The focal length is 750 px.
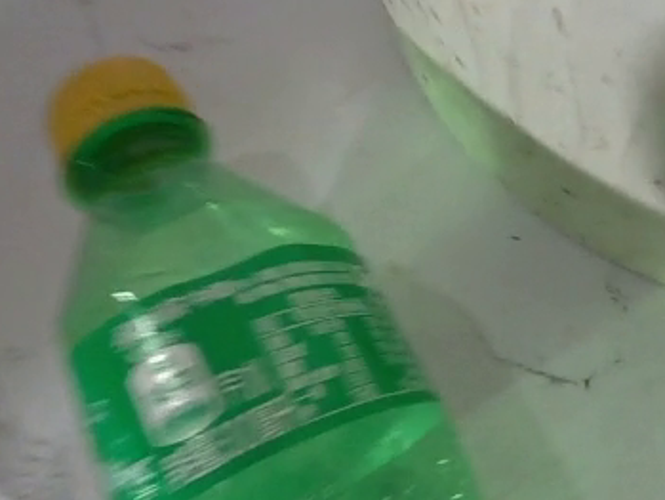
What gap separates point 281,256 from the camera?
12.8 centimetres

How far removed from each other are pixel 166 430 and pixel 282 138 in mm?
95

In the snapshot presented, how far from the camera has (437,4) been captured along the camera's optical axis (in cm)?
12.0

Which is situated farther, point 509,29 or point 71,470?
point 71,470

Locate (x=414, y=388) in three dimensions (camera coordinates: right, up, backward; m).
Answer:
(0.014, -0.024, -0.127)

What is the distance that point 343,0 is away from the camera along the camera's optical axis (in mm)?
200

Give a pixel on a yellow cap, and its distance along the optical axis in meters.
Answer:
(124,104), 0.148 meters

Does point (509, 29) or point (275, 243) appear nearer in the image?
point (509, 29)

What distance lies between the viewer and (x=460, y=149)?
0.582 ft

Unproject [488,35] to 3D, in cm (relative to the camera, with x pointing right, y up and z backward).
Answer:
(2.2, 3.0, -11.1)

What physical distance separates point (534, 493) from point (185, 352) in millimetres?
78

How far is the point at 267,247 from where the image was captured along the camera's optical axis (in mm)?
129

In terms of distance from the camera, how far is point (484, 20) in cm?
10.8

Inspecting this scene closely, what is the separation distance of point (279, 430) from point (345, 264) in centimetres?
3.4

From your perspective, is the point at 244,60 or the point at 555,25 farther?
the point at 244,60

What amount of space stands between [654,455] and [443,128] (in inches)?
3.41

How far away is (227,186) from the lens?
14.1 cm

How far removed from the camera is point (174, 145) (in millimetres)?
152
